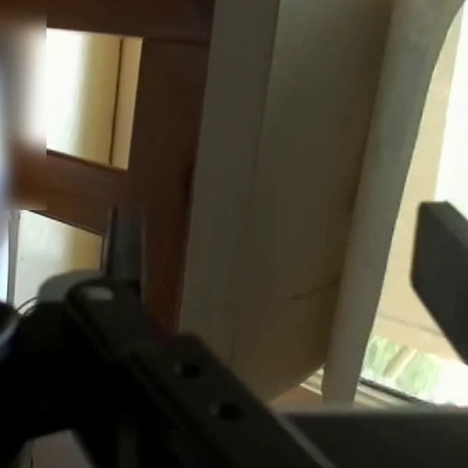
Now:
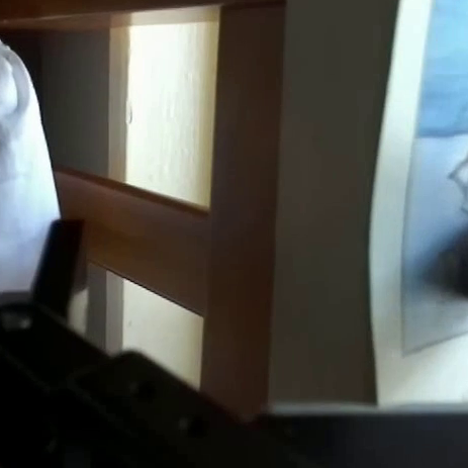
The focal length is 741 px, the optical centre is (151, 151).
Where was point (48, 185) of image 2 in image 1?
[0, 148]
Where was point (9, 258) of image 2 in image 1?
out of view
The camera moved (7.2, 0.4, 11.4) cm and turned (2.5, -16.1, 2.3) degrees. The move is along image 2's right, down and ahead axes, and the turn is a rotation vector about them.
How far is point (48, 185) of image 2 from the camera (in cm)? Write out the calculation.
In image 1: (0, 148)
Lens distortion: small
With the camera's turn undone = (0, 148) rotated by (-2.5, 16.1, -2.3) degrees = (211, 182)
Disparity in x = 211 - 48 = 163 px
Pixels from centre = 211 - 151 = 60 px
Depth = (focal length * move right - pixels from centre * move ahead) / disparity = (741 * 7.2 - 60 * 11.4) / 163 = (5335.2 - 684) / 163 = 4651.2 / 163 = 28.5 cm
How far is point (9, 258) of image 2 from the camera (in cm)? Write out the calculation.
In image 1: out of view, so can't triangulate
Depth by eye: about 26.2 cm
